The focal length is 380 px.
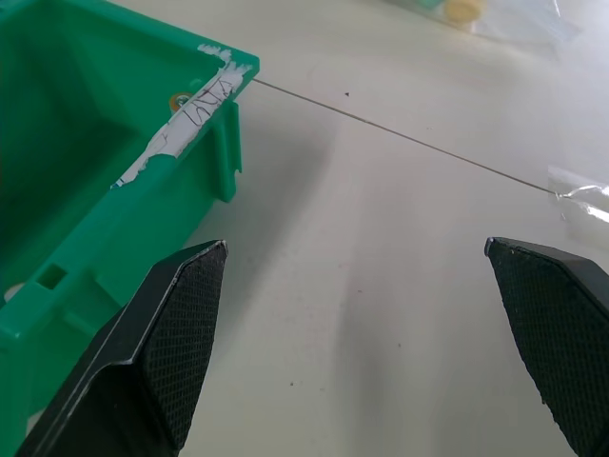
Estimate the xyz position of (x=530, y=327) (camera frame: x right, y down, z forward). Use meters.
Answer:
(0.050, 0.022, 0.081)

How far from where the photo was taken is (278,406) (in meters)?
0.164

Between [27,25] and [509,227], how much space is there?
11.21 inches

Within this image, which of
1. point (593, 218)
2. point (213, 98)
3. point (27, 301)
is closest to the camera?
point (27, 301)

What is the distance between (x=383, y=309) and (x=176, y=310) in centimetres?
14.3

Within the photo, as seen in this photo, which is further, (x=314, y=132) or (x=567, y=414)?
(x=314, y=132)

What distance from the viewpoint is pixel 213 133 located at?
166mm

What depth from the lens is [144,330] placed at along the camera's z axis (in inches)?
2.34

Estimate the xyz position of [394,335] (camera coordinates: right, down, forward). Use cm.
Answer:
(4.7, 5.3, 18.5)

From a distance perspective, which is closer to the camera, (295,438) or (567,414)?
(567,414)

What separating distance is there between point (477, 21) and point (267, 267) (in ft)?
1.053

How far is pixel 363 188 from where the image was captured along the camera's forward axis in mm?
233

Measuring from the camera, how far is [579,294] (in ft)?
0.217

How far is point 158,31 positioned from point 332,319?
0.525 feet

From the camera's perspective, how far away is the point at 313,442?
0.159m

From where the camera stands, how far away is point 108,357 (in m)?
0.056

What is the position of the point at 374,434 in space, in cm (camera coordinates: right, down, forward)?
(3.3, 9.0, 16.2)

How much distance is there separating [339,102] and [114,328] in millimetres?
248

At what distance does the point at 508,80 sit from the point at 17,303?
0.366m

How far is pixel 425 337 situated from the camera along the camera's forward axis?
0.184m

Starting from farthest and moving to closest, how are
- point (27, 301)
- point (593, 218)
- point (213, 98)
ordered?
1. point (593, 218)
2. point (213, 98)
3. point (27, 301)

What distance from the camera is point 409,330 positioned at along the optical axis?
18.6cm

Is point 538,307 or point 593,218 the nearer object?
point 538,307
